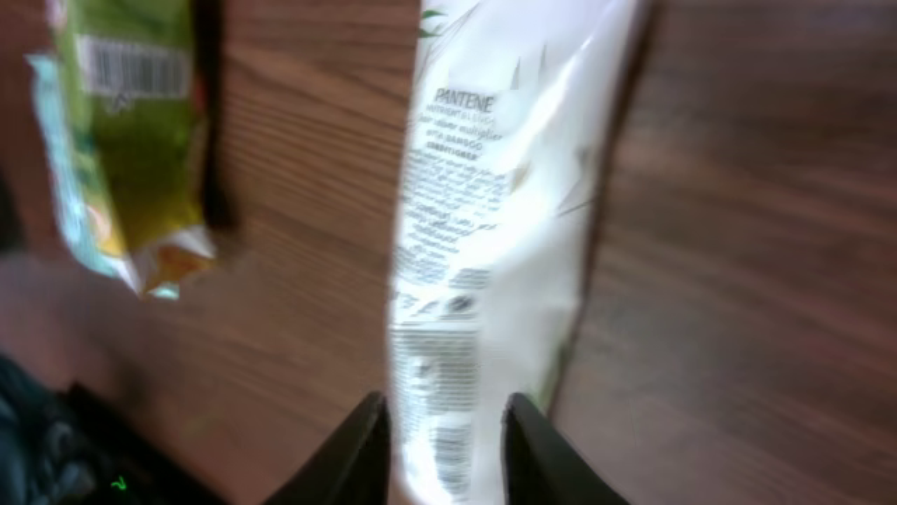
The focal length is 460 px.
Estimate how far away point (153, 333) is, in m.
0.34
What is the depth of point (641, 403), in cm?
16.2
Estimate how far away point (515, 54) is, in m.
0.12
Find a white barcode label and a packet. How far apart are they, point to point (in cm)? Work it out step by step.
White barcode label: pixel (138, 70), depth ≈ 17.4 cm
Packet: pixel (522, 58), depth ≈ 12.0 cm
Difference in the image plane ≈ 14.0 cm
Depth difference = 17.4 - 12.0 = 5.4 cm
Straight-line distance = √(difference in the image plane² + depth difference²) = √(14.0² + 5.4²) = 15.0 cm
